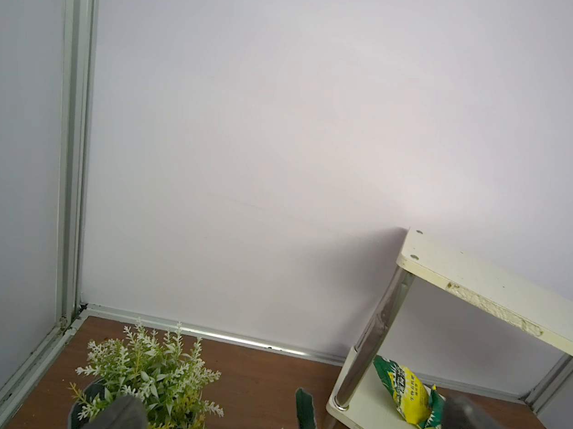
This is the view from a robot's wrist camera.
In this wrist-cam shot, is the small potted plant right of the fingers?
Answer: No.
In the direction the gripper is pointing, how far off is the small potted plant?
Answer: 0.180 metres forward.
